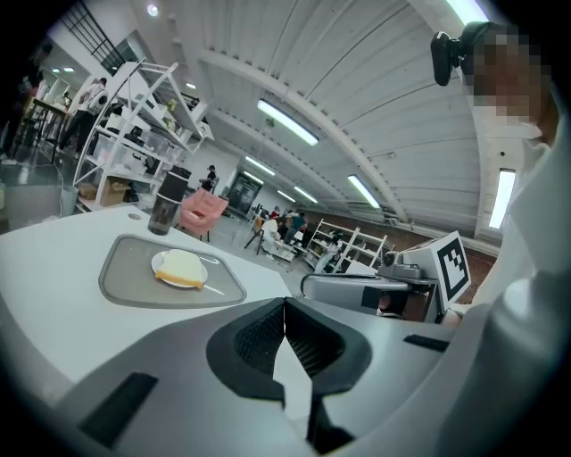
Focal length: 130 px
- the spot at pixel column 351, row 121 observed depth: 5 feet
- the spot at pixel column 378, row 119 observed depth: 4 feet
- camera depth of the spot at pixel column 400, row 190: 8 feet
- the spot at pixel column 373, row 133 depth (from camera): 5 feet
- the spot at pixel column 380, row 169 depth: 7 feet
- far object the spot at pixel column 274, row 343 vs the spot at pixel column 404, row 192: the spot at pixel column 404, row 192
